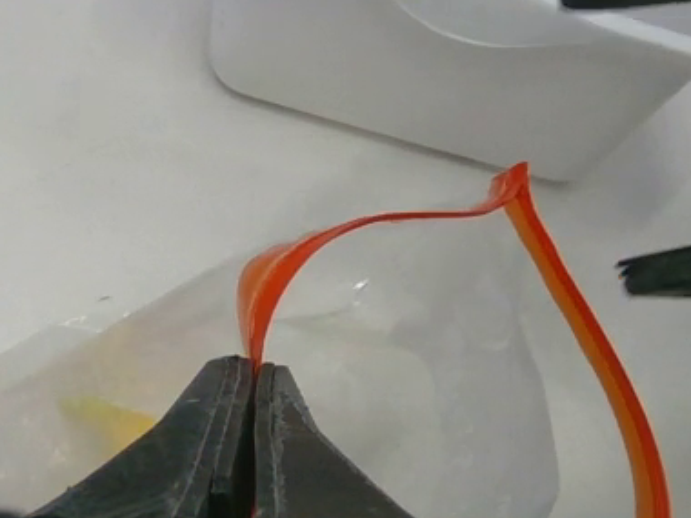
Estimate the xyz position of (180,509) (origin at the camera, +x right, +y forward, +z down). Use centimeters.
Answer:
(-1.7, 7.8, 2.5)

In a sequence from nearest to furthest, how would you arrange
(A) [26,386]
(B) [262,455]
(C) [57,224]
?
1. (B) [262,455]
2. (A) [26,386]
3. (C) [57,224]

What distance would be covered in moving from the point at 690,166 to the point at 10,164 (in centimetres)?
46.0

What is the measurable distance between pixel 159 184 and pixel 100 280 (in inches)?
2.86

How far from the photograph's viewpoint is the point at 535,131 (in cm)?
47.9

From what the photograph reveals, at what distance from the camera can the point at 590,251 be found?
514mm

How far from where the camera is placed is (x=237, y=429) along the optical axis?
0.370ft

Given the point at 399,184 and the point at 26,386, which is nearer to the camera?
the point at 26,386

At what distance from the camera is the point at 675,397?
0.472 metres

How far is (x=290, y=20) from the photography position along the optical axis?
0.427 meters

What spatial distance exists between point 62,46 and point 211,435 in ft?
1.437

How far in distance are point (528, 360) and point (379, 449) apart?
0.108 m

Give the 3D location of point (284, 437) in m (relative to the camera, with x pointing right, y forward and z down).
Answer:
(-0.008, 0.102, 0.023)

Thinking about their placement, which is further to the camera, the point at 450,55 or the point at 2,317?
the point at 450,55

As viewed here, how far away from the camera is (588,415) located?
0.436 metres

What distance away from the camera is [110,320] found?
0.393m

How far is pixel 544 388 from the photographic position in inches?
17.09

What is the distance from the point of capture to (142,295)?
0.407 metres

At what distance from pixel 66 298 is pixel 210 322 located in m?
0.075

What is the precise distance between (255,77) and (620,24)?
202 millimetres

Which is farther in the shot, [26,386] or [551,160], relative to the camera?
[551,160]

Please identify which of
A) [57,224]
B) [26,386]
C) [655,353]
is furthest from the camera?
[655,353]

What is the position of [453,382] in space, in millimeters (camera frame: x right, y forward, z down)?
(55, 416, 65)
